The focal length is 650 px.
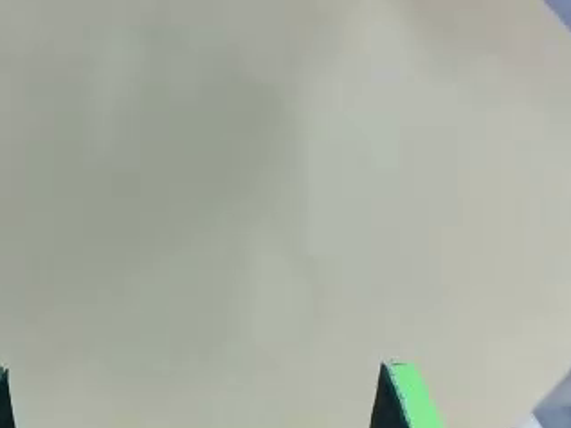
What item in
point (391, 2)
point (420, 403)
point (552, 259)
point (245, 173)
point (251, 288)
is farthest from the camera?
point (391, 2)

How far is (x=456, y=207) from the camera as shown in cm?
40.9

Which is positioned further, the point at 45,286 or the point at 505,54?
the point at 505,54

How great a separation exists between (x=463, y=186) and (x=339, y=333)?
132mm

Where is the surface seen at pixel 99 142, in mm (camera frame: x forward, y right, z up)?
(373, -109, 42)

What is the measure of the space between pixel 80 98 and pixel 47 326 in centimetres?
14.3

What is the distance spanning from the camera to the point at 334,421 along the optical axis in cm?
34.5

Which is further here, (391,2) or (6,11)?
(391,2)

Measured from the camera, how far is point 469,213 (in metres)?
0.41

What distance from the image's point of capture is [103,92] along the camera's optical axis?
15.20 inches

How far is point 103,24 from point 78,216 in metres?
0.14

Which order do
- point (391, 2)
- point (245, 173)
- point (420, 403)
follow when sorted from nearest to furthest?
point (420, 403), point (245, 173), point (391, 2)

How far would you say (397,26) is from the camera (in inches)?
17.85

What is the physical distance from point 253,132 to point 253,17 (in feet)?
0.29

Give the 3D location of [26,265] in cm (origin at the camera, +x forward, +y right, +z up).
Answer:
(33.8, -14.2, -2.9)

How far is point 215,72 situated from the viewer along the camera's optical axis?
407 mm

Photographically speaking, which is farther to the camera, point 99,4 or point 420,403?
point 99,4

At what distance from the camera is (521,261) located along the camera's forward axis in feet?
1.33

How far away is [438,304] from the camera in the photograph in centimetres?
38.3

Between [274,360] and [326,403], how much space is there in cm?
3.8

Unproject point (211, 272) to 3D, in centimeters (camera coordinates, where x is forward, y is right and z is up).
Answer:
(36.0, -4.1, -3.3)

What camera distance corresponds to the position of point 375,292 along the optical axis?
37.7 cm

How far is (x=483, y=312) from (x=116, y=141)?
246 millimetres
